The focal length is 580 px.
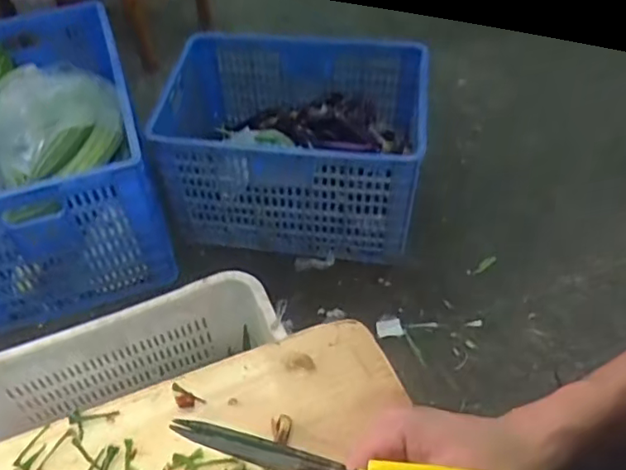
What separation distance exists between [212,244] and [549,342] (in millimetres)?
828

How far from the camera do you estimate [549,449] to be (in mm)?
342

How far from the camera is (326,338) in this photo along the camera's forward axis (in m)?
0.455

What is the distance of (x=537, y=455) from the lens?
33.8 centimetres

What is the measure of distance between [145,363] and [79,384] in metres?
0.126

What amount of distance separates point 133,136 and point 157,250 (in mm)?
266

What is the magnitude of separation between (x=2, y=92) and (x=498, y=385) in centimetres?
138.9

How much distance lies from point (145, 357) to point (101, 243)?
11.79 inches

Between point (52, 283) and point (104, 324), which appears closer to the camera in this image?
point (104, 324)

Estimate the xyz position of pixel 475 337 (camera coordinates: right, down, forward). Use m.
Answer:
(0.360, 0.227, 1.308)

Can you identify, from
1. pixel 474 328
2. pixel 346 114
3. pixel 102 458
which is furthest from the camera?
pixel 346 114

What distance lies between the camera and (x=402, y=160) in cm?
119.7

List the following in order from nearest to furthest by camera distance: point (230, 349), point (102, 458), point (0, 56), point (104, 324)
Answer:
point (102, 458)
point (104, 324)
point (230, 349)
point (0, 56)

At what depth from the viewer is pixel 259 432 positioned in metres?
0.420

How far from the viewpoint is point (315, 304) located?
134.3cm

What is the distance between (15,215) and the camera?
1.101m

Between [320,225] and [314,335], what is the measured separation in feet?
3.083

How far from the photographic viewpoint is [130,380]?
1103 mm

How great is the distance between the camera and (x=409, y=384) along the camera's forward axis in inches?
47.87

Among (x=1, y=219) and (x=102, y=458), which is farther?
(x=1, y=219)

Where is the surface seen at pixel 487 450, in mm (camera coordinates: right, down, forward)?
(98, 122, 333)

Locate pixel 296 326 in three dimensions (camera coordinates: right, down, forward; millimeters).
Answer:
(-39, 213, 1342)

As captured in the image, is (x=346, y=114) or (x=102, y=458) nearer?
(x=102, y=458)
